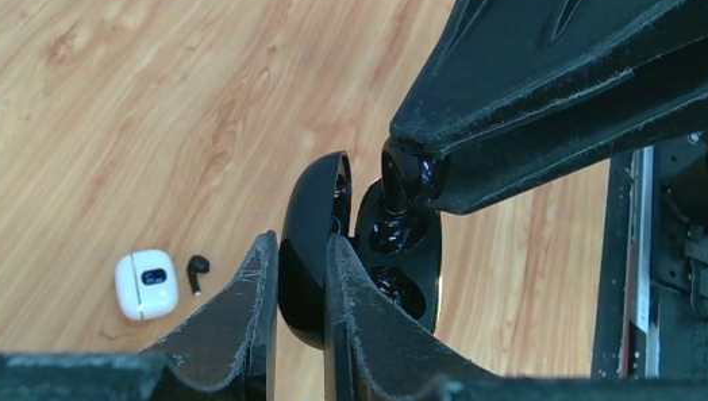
Q1. what is distance of the open black charging case @ (310, 204) to the camera
Use centimeters. Digits only.
A1. 15

Q2. Estimate how far from the lens the white case @ (145, 285) is. Use centimeters. Digits only.
A2. 43

Q3. The spot at pixel (2, 238) vs the spot at pixel (310, 257): how much deeper into the scene is the first? Use centimeters. Digits only.
A3. 30

